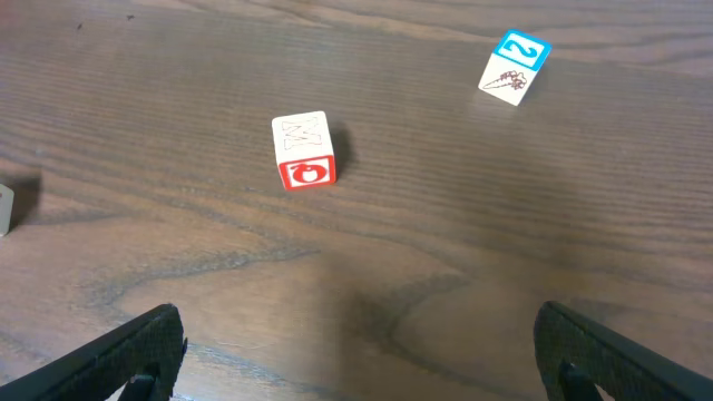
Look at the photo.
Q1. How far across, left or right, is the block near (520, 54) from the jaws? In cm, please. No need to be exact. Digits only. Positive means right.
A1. +10

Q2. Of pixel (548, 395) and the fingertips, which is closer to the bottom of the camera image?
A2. pixel (548, 395)

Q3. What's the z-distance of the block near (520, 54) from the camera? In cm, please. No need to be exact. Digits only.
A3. 22

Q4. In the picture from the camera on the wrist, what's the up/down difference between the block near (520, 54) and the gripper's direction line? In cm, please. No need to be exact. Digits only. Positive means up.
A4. +6

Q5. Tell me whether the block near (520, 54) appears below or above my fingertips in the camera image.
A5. above

